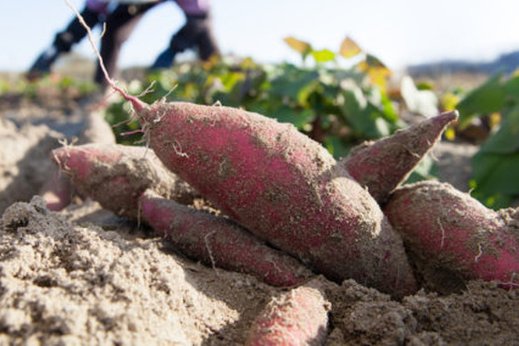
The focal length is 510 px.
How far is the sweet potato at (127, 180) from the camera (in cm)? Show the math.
Opposite edges: (51, 152), (197, 197)
Physical size ≈ 12.4 cm
Apparent size = √((197 - 51)² + (197 - 152)²) = 153 px
Distance = focal length × physical size / apparent size = 510 × 12.4 / 153 = 41.3 cm
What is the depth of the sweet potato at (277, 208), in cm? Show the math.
Opposite edges: (146, 105), (415, 285)
Physical size ≈ 21.2 cm
Apparent size = √((415 - 146)² + (285 - 105)²) = 324 px
Distance = focal length × physical size / apparent size = 510 × 21.2 / 324 = 33.4 cm
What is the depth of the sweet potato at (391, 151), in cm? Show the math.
Opposite edges: (370, 194), (457, 110)
Physical size ≈ 8.7 cm
Apparent size = √((457 - 370)² + (194 - 110)²) = 121 px
Distance = focal length × physical size / apparent size = 510 × 8.7 / 121 = 36.7 cm
